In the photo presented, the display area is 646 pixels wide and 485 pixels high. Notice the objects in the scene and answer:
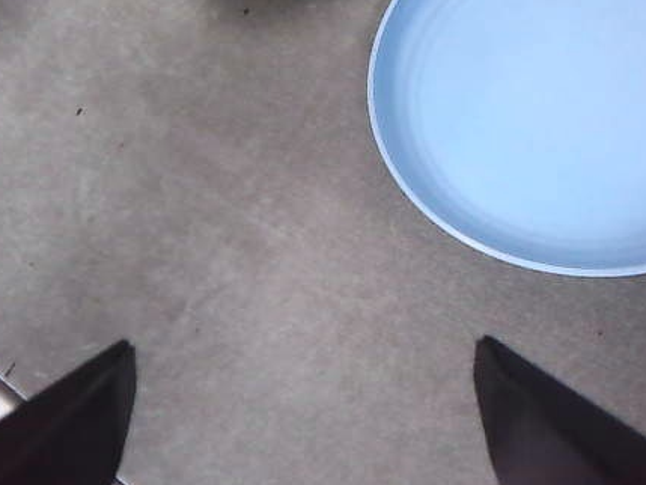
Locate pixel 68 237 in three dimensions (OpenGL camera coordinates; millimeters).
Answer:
(-147, 3, -391)

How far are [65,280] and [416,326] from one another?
0.20 metres

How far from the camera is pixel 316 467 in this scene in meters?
0.32

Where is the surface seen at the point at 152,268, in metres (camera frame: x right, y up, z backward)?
(-0.093, -0.014, -0.369)

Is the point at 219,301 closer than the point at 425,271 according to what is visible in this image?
No

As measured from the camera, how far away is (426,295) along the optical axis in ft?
1.06

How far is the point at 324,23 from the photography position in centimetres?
38.0

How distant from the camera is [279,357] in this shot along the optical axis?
33.5 centimetres

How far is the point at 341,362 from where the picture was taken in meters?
0.33

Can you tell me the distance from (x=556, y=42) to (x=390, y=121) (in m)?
0.09

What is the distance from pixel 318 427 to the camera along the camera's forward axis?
321 millimetres

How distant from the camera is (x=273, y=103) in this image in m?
0.38

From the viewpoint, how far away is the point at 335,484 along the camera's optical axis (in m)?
0.31

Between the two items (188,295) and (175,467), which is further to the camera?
(188,295)

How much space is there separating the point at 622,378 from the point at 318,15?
0.799ft

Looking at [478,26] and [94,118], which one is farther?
[94,118]

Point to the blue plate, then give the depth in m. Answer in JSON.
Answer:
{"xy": [578, 73], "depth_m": 0.326}

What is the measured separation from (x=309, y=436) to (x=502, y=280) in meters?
0.11
